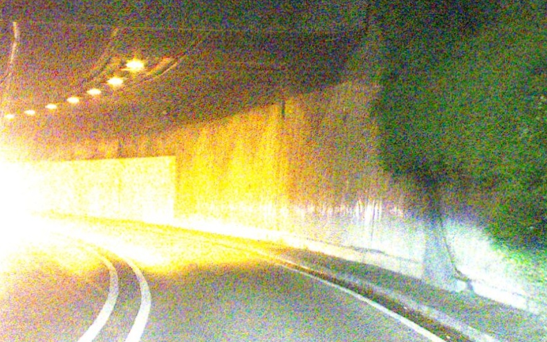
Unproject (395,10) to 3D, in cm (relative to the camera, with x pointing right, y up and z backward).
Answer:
(223, 289, -4319)

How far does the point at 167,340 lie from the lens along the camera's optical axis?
23.8 metres

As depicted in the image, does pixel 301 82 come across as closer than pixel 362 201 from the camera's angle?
No

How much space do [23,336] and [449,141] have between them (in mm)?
10916

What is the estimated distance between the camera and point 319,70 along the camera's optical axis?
5959 cm

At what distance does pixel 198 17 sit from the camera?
50720 mm

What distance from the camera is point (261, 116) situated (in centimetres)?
7174

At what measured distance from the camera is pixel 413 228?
1650 inches

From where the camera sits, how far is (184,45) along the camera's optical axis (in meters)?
57.3

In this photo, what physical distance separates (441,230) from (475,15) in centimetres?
360

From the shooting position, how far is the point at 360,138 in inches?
2023

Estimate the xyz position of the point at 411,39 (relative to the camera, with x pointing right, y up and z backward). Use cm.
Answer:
(231, 218, -3950)

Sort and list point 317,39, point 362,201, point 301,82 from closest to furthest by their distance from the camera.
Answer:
1. point 362,201
2. point 317,39
3. point 301,82

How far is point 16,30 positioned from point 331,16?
961cm

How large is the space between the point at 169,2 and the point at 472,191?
16409mm

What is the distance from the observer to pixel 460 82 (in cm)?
3258

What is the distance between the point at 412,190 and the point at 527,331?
1778cm

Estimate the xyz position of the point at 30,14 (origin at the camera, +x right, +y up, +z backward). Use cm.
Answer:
(-508, 326, -5005)

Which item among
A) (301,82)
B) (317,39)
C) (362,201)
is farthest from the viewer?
(301,82)

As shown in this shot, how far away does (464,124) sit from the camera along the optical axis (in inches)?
1223

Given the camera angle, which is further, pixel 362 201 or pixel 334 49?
pixel 334 49

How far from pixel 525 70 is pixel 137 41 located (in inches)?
1217
